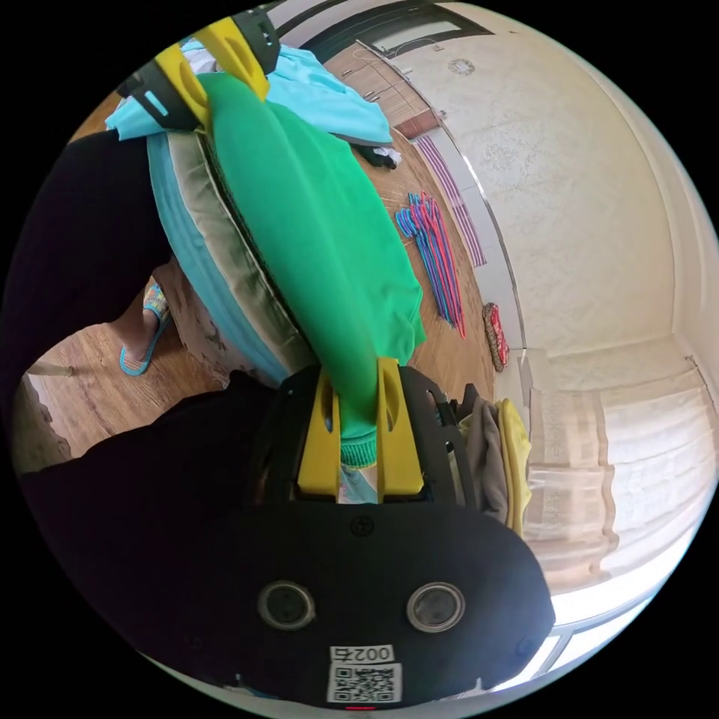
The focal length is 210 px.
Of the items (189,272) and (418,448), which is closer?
(418,448)

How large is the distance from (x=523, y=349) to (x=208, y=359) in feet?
7.902

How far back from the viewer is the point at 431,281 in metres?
0.505

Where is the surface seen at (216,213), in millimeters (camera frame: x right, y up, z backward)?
(-114, 118, -113)

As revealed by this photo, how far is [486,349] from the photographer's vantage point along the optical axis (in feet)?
4.465

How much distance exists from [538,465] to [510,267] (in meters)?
1.538

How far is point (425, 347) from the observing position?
1.337 ft

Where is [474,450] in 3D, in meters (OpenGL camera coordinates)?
(0.140, -0.107, -0.229)

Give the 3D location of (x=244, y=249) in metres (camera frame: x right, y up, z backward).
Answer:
(-0.092, 0.091, -0.135)

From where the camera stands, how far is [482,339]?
127.7cm

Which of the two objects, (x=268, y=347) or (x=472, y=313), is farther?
(x=472, y=313)

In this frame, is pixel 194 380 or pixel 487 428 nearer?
pixel 487 428

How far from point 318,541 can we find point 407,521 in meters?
0.023

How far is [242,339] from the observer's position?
0.480ft

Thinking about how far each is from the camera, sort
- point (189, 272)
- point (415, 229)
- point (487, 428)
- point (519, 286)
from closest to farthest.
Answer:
point (189, 272)
point (487, 428)
point (415, 229)
point (519, 286)

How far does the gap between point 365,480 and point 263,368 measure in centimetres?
17.3

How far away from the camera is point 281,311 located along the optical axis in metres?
0.155

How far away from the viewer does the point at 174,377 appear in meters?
0.439

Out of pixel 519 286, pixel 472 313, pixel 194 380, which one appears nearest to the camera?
pixel 194 380

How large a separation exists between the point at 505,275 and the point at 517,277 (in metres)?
0.105

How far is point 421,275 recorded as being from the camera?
0.455m

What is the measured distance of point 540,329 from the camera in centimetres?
157.1

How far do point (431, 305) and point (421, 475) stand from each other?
47.8cm
